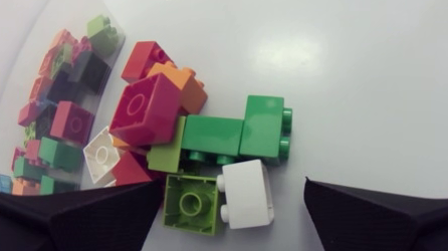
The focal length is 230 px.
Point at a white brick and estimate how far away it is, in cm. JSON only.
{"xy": [247, 194], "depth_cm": 10.3}
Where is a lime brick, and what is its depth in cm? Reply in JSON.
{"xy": [193, 204], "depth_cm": 12.5}
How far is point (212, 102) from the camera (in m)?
0.158
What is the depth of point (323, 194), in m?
0.087
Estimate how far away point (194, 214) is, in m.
0.116
